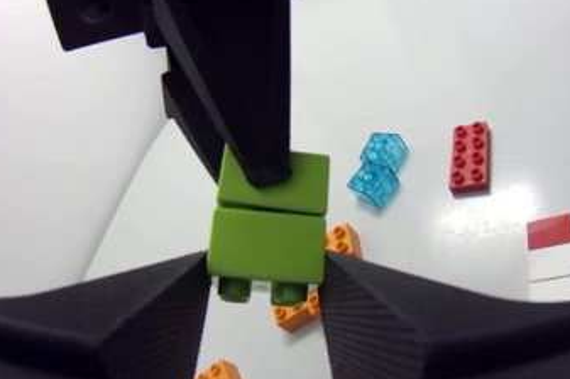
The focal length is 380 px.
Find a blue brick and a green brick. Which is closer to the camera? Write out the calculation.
Blue brick: pixel (374, 183), depth ≈ 31.6 cm
Green brick: pixel (266, 246), depth ≈ 10.3 cm
Comparison: 10.3 < 31.6
Answer: green brick
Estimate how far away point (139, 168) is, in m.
0.841
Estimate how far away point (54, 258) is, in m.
0.655
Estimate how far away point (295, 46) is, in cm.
68.9
